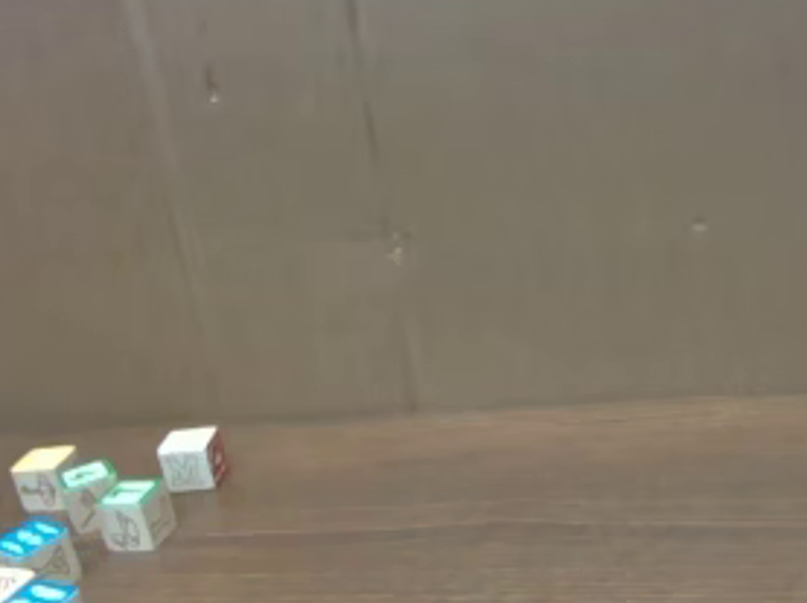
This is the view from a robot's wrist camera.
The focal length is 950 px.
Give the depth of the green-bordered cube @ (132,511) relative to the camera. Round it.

around 20 inches

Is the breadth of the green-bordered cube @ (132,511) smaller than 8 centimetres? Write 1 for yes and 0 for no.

1

